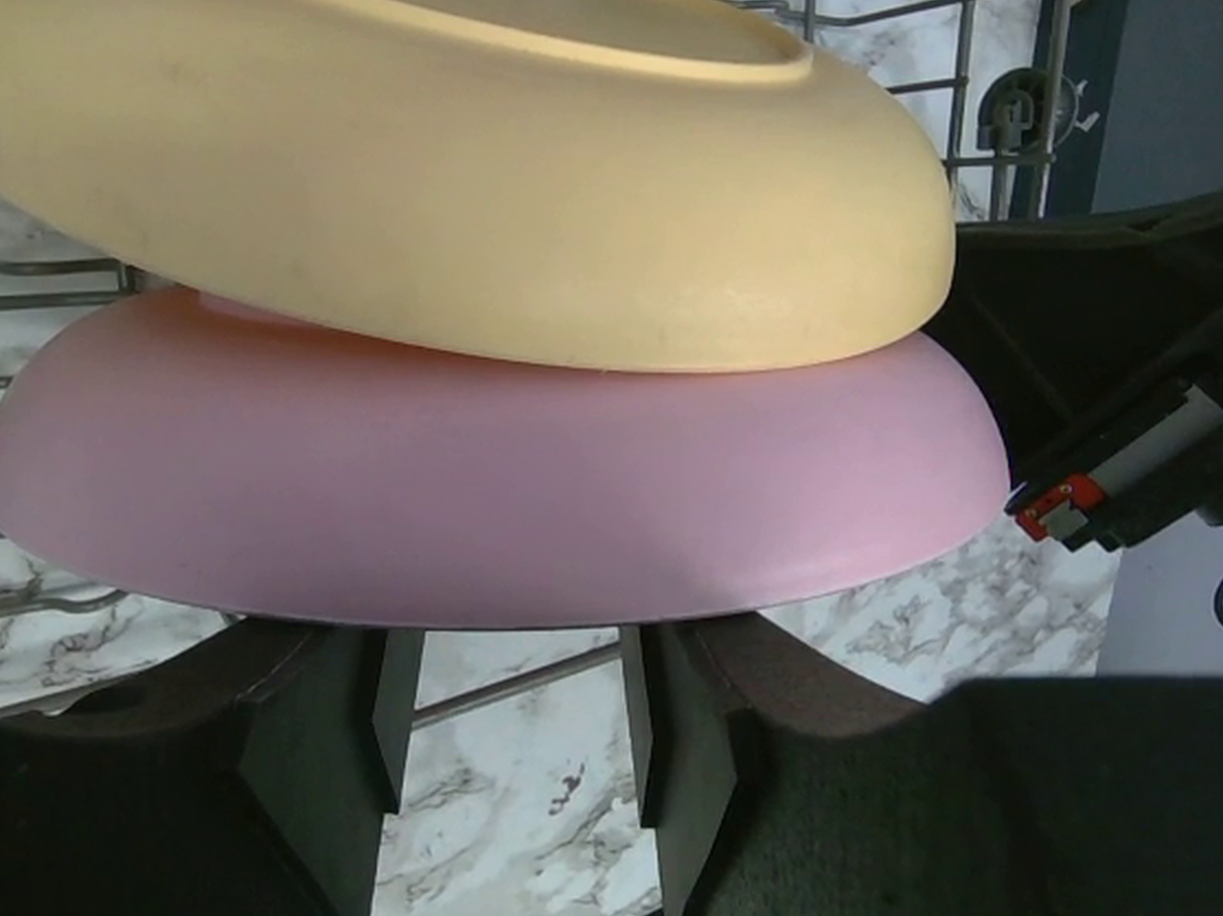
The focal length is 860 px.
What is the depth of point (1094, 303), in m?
0.191
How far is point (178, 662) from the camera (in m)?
0.084
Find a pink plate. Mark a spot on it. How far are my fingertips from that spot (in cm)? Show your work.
Where the fingertips would meet: at (520, 540), depth ~ 14.9 cm
Pink plate: at (189, 452), depth ~ 10.2 cm
Ahead = object depth - fingertip depth = 10.2 - 14.9 = -4.7 cm
Right of the fingertips ~ -3.7 cm
Down from the fingertips ~ -1.6 cm
Distance = sqrt(ahead**2 + right**2 + down**2) = sqrt((-4.7)**2 + (-3.7)**2 + (-1.6)**2) = 6.2 cm
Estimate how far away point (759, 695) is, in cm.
7.4
